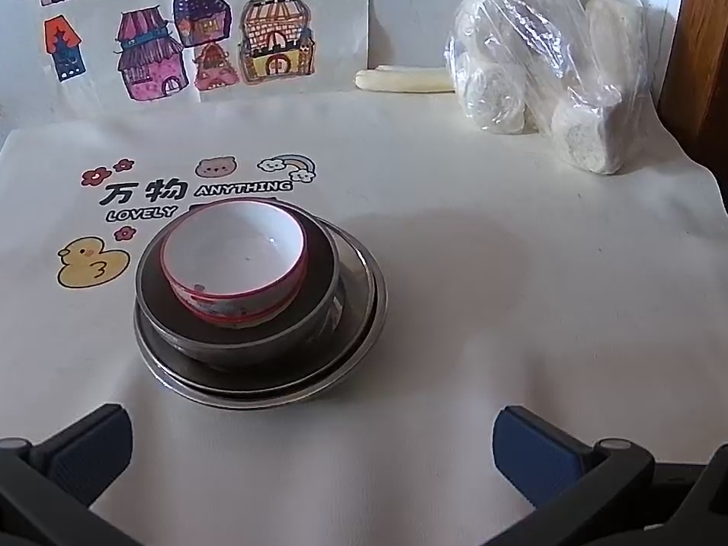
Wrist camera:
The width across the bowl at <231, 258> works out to 8.9 cm.
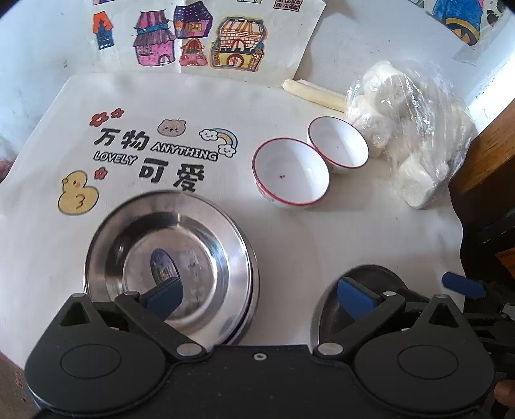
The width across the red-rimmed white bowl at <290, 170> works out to 8.6 cm.
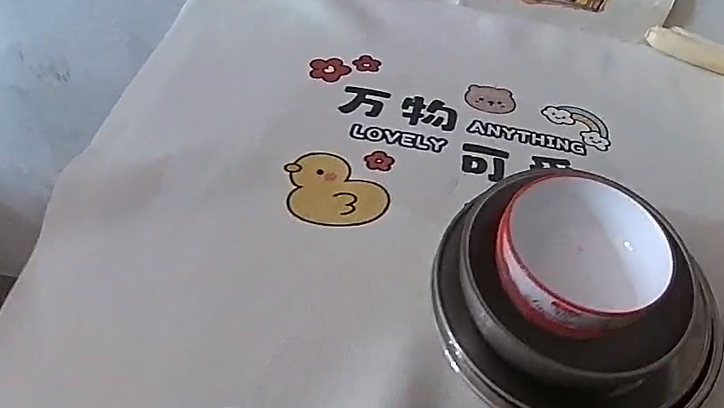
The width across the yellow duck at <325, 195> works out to 5.8 cm.
